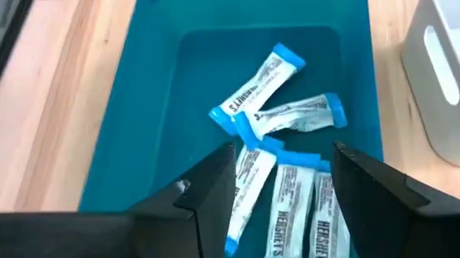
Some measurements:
Would the tool's pointing direction hit within 4 cm of the blue tray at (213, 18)? Answer yes or no. Answer: no
What is the forward (approach-axis) distance from the jaw tips to the blue tray, in cm? Just the number. Answer: 19.2
